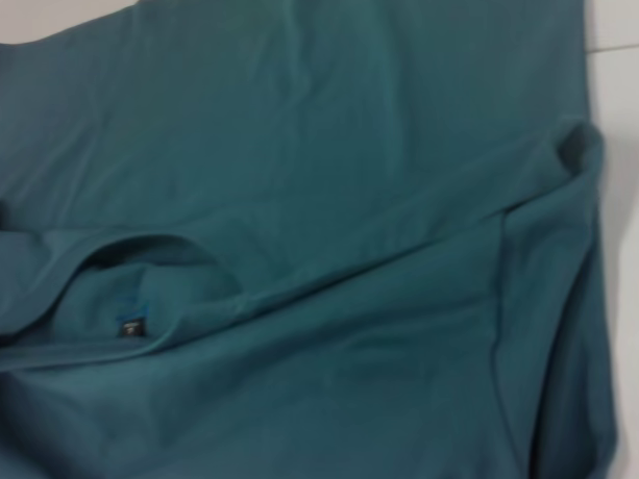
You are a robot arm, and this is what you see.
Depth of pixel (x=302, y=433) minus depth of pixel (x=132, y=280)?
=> Approximately -10.1 cm
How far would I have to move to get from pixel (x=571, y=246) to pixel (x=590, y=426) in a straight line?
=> Approximately 7.8 cm
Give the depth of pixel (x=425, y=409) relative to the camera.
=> Approximately 27.4 cm
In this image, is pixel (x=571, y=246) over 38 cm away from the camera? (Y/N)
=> N
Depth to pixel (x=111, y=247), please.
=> Approximately 41.2 cm
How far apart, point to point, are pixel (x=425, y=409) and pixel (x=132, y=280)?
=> Approximately 20.5 cm
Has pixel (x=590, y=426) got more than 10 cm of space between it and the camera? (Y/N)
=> Y
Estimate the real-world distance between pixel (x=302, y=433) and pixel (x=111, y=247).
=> Approximately 19.5 cm
